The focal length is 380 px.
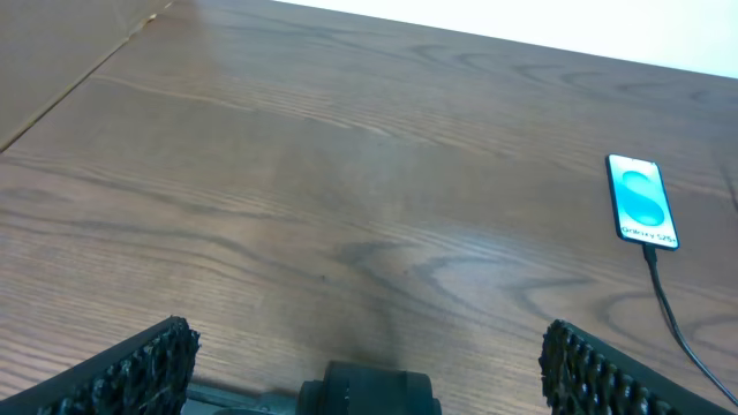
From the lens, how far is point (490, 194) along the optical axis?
523 mm

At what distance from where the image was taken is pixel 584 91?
2.215 ft

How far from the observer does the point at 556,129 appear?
23.99 inches

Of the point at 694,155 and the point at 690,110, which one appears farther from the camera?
the point at 690,110

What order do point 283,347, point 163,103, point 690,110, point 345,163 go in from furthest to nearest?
1. point 690,110
2. point 163,103
3. point 345,163
4. point 283,347

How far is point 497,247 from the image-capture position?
473 millimetres

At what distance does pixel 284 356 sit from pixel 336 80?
1.517 feet

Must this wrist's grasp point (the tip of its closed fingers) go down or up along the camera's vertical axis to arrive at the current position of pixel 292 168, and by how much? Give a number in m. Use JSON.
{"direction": "up", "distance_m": 0.089}

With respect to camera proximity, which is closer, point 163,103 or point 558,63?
point 163,103

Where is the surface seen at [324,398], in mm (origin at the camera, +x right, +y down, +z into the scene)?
(-27, 111, 217)

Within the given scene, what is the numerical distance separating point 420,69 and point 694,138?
1.560 feet

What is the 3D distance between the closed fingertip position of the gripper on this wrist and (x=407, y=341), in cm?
32.5

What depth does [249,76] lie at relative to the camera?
644 millimetres

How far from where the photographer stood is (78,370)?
6.6 centimetres

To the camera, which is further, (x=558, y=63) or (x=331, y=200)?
(x=558, y=63)

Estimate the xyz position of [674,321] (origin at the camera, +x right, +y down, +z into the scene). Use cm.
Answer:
(34.6, 13.0, 42.4)

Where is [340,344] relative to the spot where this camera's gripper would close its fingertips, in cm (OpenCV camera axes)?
(-3.2, 11.0, 29.8)

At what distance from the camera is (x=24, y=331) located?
38.4cm

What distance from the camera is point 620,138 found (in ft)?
1.992

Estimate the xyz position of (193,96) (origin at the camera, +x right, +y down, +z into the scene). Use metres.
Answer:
(-0.291, -0.182, 0.607)

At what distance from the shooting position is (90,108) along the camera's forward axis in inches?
22.66

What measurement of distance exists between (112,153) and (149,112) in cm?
9.3

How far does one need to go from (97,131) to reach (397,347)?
52.8 centimetres

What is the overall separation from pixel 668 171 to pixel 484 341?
0.423 m

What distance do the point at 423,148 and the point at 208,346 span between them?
1.267 ft

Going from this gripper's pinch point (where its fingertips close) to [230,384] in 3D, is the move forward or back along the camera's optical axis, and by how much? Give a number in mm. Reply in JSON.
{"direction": "forward", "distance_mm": 271}

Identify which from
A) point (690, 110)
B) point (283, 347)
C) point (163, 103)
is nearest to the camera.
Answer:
point (283, 347)
